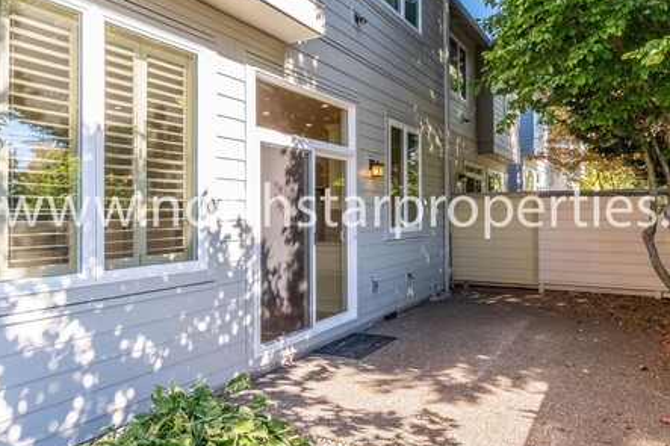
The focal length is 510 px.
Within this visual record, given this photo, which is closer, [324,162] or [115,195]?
[115,195]

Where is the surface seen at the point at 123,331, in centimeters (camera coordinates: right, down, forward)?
(-138, 71, 353)

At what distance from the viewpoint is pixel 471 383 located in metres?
4.43

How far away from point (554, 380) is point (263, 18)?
409cm

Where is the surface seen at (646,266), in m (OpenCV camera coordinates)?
(5.21, 0.74, 7.99)

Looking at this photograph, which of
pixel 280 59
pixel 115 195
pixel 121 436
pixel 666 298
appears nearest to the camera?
pixel 121 436

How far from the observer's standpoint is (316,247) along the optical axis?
225 inches

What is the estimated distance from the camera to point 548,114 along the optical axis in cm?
656

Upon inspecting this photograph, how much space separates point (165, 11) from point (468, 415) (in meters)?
3.75

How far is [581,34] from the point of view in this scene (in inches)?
229

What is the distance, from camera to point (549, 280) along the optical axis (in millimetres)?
8880

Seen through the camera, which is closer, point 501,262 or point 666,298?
point 666,298

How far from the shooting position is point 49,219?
3.22 metres

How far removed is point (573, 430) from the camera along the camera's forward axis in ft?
11.2

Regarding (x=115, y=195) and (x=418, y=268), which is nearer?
(x=115, y=195)

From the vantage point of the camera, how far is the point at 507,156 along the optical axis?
45.2 feet

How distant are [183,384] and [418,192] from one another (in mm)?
5076

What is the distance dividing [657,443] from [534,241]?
6204 millimetres

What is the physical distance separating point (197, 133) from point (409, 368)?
114 inches

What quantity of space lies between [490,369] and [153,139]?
141 inches

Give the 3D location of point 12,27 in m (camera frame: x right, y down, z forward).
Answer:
(-1.81, -1.11, 3.07)

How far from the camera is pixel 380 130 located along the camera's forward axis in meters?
6.87

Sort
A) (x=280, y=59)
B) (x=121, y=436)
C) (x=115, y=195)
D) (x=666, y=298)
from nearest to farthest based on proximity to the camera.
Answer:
(x=121, y=436), (x=115, y=195), (x=280, y=59), (x=666, y=298)
